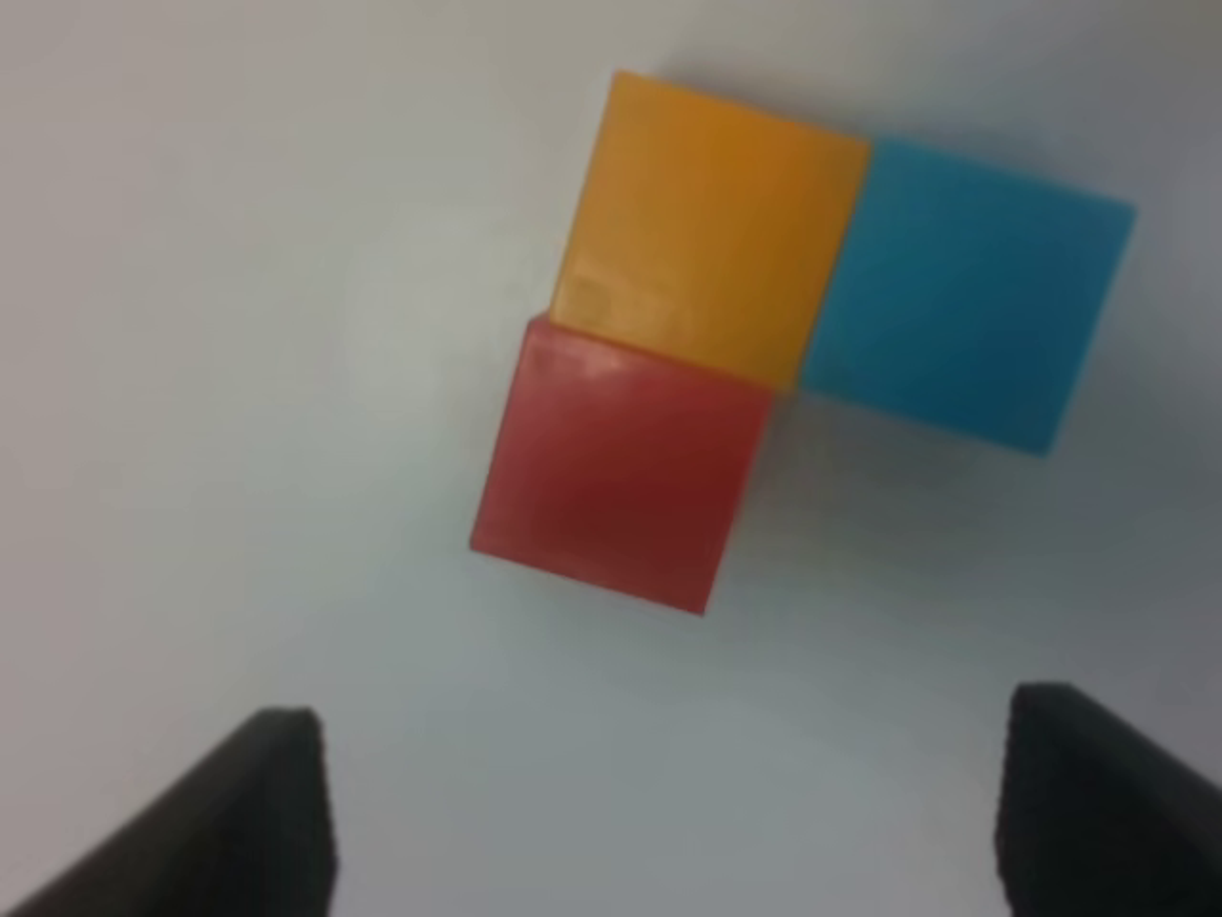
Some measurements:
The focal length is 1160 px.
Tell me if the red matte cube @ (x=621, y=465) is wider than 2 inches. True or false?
false
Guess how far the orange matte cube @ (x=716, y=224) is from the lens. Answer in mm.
177 millimetres
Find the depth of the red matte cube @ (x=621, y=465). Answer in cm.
18.7 centimetres
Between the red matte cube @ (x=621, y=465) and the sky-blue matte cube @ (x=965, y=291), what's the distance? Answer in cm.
5.9 centimetres
